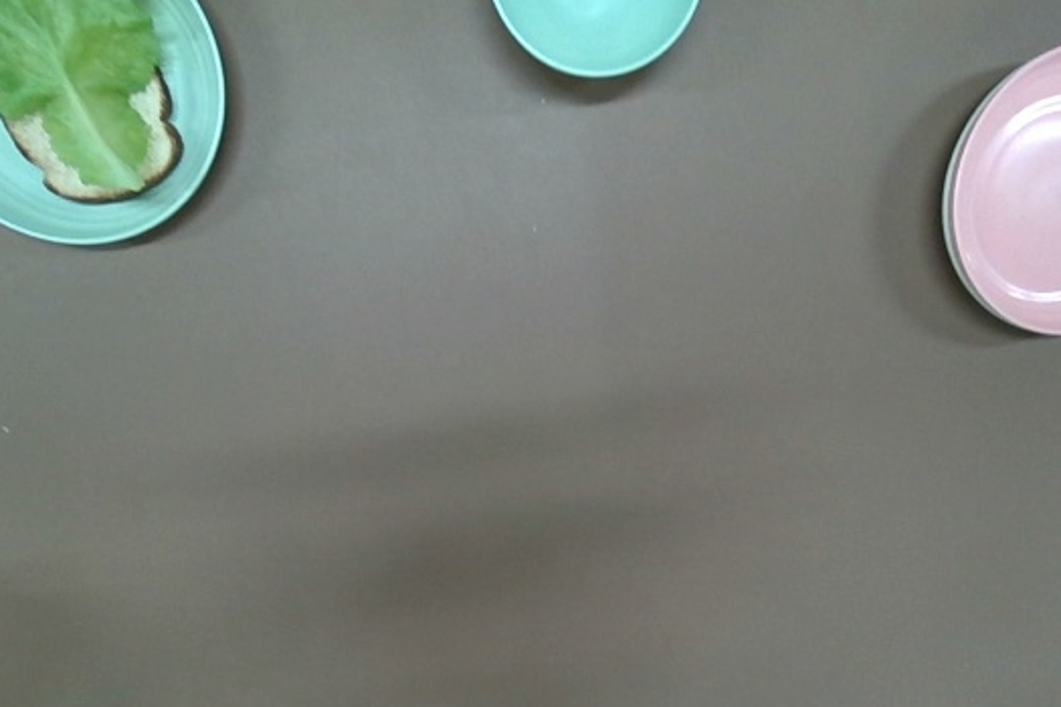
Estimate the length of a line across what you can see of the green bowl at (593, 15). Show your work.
Real span ≈ 11.7 cm
Edge pixels: (500, 16), (692, 16)
Span in the image = 692 - 500 = 192 px
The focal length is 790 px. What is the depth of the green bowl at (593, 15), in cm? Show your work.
Distance = focal length × real span / span in the image = 790 × 11.7 / 192 = 48.1 cm
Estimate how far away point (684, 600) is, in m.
0.624
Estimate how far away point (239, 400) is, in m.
0.564
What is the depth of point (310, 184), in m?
0.533
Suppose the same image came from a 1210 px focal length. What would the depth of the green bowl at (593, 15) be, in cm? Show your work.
Distance = focal length × real span / span in the image = 1210 × 11.7 / 192 = 73.7 cm
